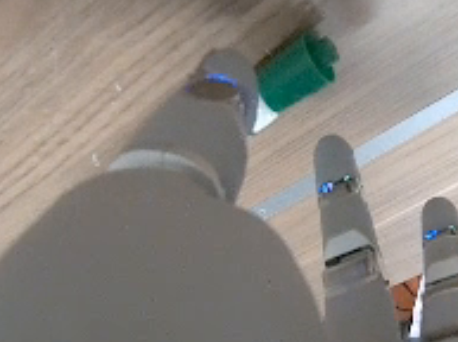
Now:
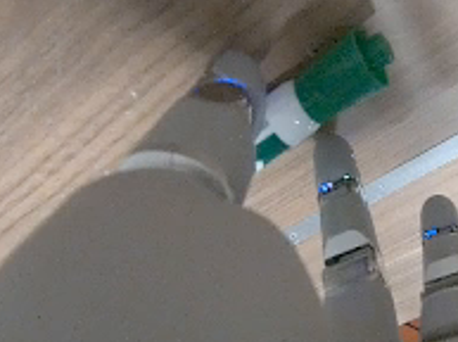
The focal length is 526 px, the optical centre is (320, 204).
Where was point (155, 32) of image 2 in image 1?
[137, 36]
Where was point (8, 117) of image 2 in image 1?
[11, 108]
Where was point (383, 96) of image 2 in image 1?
[332, 89]
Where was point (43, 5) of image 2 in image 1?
[45, 17]
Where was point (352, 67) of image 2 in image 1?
[303, 65]
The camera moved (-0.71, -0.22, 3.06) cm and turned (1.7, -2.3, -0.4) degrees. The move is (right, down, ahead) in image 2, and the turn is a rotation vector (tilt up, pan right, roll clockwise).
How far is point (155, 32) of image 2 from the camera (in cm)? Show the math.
Match in image 1: (137, 36)
Lens distortion: small, but non-square pixels can throw off triangulation
Depth by eye ≈ 13.5 cm
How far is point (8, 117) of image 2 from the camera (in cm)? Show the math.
Match in image 1: (11, 108)
Lens distortion: small, but non-square pixels can throw off triangulation
Depth by eye ≈ 14.7 cm
